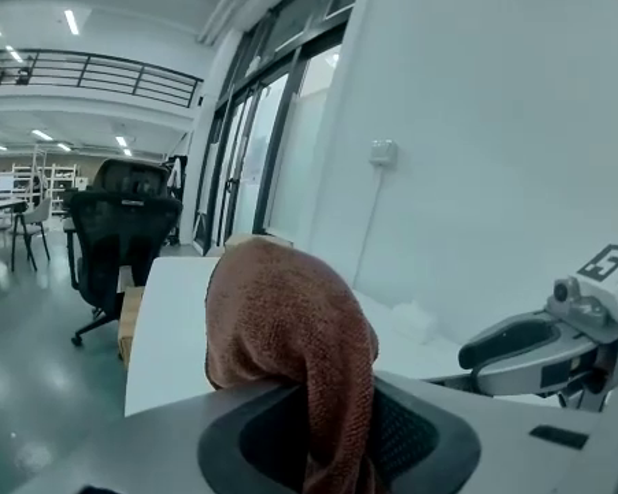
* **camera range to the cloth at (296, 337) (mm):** 80
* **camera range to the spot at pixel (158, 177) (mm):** 846
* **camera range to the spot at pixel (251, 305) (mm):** 93
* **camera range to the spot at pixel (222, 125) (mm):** 3002
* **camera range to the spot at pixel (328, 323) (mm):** 80
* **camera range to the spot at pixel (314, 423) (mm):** 75
